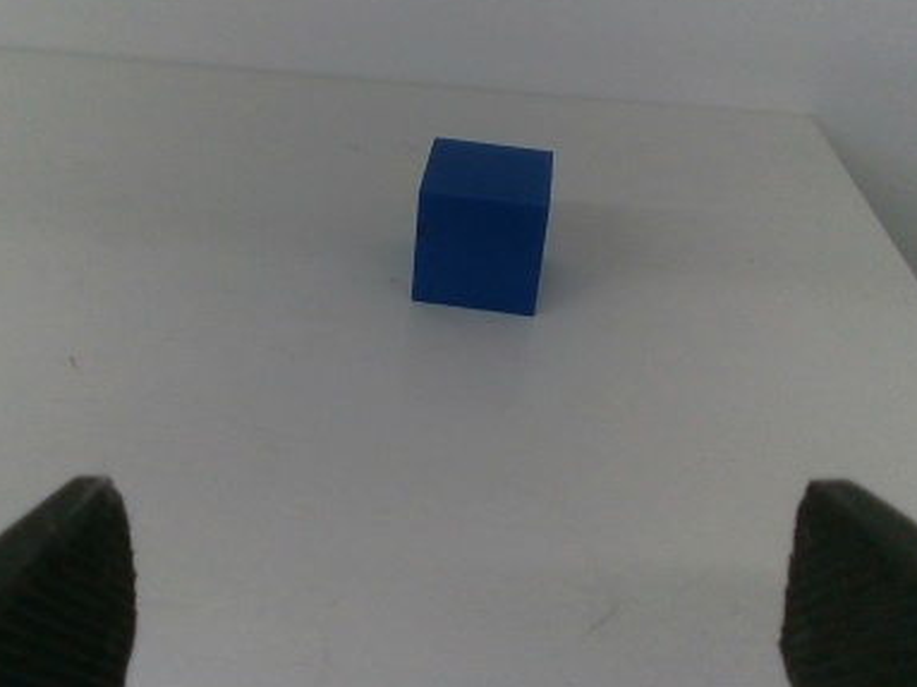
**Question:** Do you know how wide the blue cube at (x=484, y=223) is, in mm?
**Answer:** The blue cube at (x=484, y=223): about 49 mm.

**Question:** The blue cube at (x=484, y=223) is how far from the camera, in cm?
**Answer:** Somewhere near 42.1 cm.

